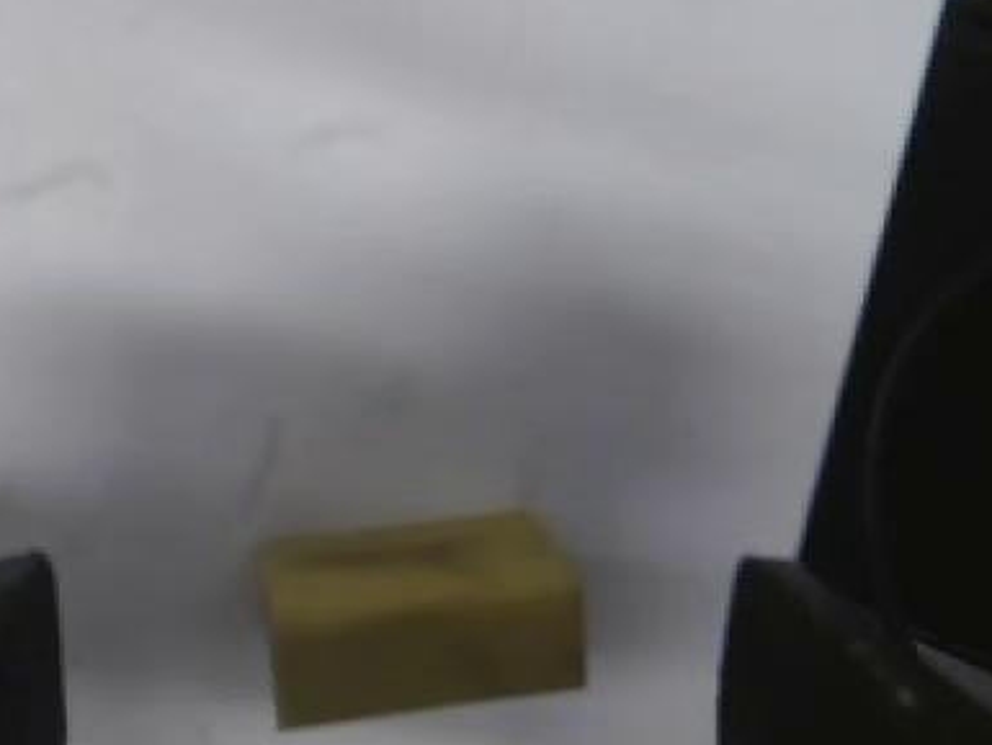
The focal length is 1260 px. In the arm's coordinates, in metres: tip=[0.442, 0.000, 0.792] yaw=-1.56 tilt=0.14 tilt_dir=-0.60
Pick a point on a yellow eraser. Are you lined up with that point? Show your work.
Yellow eraser: at (421, 614)
Where the gripper would land: (375, 587)
Error right in the picture: about 0.005 m
Error up in the picture: about -0.003 m
Picture right, in the arm's axes = (cos(yaw), sin(yaw)) = (cos(-1.56), sin(-1.56)) = (0.011, -1.000)
Picture up, in the arm's axes = (-sin(yaw), cos(yaw)) = (1.000, 0.011)
Move = error right * picture right + error up * picture up = 0.005 * (0.011, -1.000) + (-0.003) * (1.000, 0.011) = (-0.003, -0.005) m
Target = tip + move = (0.442, 0.000) + (-0.003, -0.005) = (0.439, -0.005) m
Length of the move = sqrt((-0.003)^2 + (-0.005)^2) = 0.006 m
Lined up (within 0.02 m)? 0.006 < 0.02, so yes
